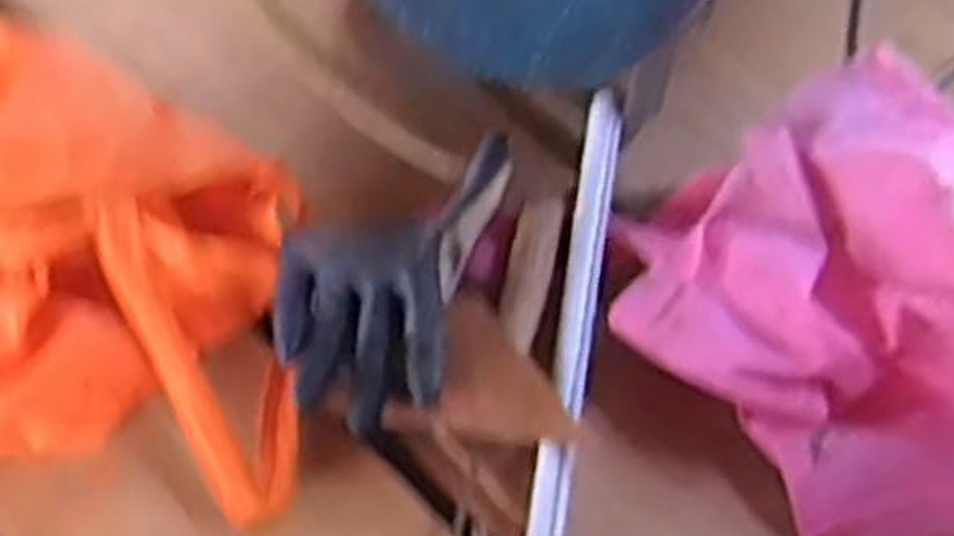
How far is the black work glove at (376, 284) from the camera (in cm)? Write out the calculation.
Opposite edges: (494, 135), (406, 405)
Actual size: about 16.4 cm
Apparent size = sqrt((494 - 406)^2 + (405 - 135)^2) = 284 px
Focal length: about 1210 px
Depth = focal length * actual size / apparent size = 1210 * 16.4 / 284 = 69.9 cm
